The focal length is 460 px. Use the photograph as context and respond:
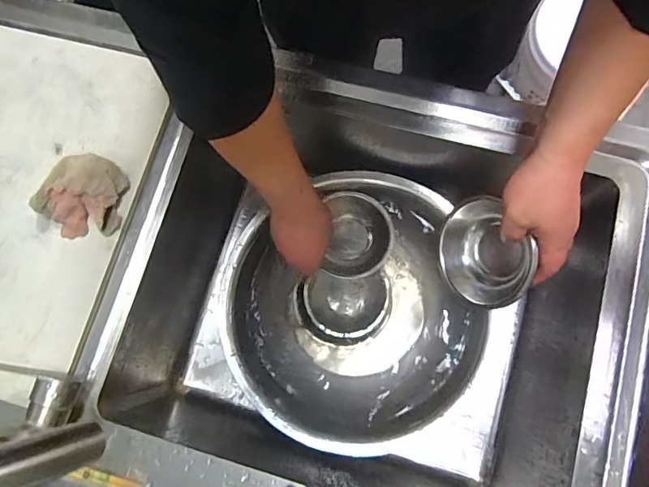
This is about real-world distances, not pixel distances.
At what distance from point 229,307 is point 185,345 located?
0.444 ft

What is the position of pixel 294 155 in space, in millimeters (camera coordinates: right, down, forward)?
(-34, -100, 525)

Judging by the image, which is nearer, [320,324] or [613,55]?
[613,55]

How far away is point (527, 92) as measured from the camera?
1183 mm

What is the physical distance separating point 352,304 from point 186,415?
0.310 meters

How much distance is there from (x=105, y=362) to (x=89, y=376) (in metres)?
0.021

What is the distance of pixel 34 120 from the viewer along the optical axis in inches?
22.11

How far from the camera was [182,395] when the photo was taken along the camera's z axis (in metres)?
0.730

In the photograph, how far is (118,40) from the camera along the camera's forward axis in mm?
590

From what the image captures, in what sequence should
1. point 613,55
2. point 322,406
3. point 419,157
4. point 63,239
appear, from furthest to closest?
point 322,406 → point 419,157 → point 63,239 → point 613,55

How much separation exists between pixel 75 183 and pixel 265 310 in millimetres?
323

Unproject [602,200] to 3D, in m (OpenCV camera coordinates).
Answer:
(0.324, -0.050, 0.539)

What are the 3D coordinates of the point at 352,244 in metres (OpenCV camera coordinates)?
(0.044, 0.002, 0.722)

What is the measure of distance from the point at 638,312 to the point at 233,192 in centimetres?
57.6

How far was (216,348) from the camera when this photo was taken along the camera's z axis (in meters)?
0.753

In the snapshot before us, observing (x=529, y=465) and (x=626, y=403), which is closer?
(x=626, y=403)

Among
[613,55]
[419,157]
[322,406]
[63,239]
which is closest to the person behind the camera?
[613,55]

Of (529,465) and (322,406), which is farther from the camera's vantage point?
(322,406)

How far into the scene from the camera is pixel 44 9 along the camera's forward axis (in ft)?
2.009

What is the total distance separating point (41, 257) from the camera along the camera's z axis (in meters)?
0.532

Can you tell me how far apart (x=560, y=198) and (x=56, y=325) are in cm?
54.8

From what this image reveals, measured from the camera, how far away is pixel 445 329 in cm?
65.6

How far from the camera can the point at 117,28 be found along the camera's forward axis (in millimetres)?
589
